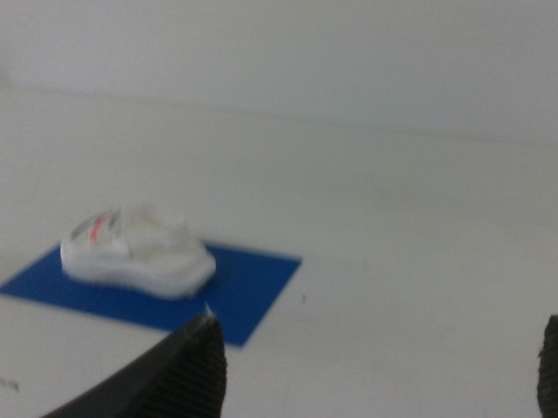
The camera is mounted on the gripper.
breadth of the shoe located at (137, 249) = 6 cm
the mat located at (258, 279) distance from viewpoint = 39 cm
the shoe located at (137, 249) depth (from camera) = 37 cm
